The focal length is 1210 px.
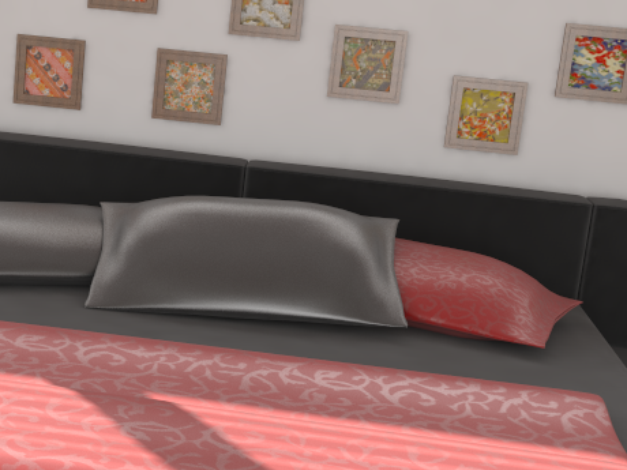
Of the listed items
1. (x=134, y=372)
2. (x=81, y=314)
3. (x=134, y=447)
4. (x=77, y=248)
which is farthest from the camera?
(x=77, y=248)

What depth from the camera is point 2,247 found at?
2737 millimetres

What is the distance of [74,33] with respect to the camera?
3.41 metres

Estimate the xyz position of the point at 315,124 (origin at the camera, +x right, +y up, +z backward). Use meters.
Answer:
(0.00, 0.31, -3.44)

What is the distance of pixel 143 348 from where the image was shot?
228 cm

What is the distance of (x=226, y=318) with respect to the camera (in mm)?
2712

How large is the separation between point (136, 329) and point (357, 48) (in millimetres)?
1225

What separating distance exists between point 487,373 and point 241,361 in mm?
554

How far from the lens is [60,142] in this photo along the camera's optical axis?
10.9ft

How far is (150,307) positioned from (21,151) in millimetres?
874

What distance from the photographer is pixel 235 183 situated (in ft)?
10.8

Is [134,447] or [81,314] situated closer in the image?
[134,447]

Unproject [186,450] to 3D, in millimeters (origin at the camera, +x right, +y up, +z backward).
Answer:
(-188, -319, -1779)

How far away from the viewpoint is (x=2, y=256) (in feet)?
8.92

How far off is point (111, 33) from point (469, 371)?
152 cm

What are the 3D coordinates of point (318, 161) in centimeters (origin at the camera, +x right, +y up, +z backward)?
(1, 21, -346)

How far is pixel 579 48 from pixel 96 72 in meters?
1.34

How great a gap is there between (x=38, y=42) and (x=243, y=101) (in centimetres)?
61

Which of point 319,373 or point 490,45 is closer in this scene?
point 319,373

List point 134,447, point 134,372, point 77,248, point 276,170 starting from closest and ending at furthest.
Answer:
point 134,447 → point 134,372 → point 77,248 → point 276,170

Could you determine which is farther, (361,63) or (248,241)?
(361,63)

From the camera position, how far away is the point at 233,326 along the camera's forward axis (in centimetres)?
265

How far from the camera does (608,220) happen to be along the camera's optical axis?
3285 mm
